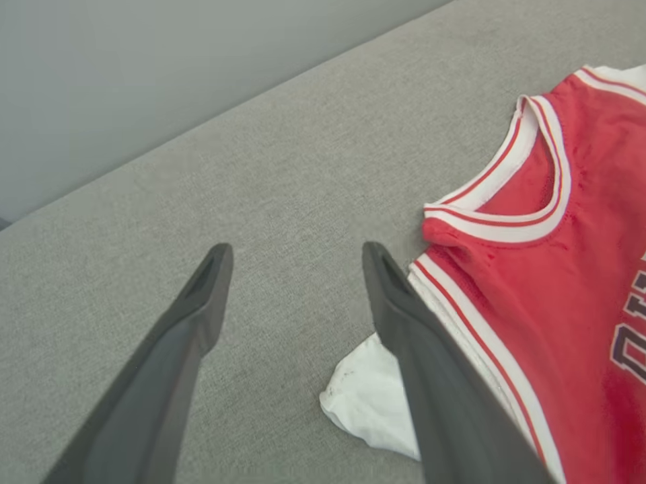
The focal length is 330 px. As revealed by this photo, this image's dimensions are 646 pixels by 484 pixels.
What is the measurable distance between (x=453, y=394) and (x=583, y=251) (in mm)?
243

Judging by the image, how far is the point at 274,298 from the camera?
235 millimetres

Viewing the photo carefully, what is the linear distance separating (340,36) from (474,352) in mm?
530

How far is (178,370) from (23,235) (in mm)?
321

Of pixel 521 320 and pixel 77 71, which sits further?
pixel 77 71

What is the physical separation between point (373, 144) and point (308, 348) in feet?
0.59

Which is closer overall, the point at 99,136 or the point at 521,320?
the point at 521,320

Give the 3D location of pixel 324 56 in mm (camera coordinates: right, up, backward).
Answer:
(3, 316, -549)

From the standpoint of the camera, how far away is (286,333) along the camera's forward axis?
226 mm

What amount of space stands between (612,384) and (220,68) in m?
0.55

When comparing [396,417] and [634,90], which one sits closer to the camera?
[396,417]

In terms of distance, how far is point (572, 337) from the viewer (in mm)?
226

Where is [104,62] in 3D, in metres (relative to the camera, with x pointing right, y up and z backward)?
(-0.277, 0.230, -0.375)

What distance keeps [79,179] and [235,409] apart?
1.639 feet

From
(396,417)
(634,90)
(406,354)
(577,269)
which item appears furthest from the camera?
(634,90)

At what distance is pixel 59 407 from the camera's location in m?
0.20

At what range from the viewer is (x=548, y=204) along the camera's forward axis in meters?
0.26

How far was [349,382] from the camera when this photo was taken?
0.21 metres

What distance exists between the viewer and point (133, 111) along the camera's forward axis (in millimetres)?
453

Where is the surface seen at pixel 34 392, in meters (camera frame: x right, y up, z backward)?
(-0.204, -0.108, -0.207)

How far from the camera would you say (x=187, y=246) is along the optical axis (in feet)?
0.82

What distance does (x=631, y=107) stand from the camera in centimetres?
28.8

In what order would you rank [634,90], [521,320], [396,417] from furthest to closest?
[634,90], [521,320], [396,417]
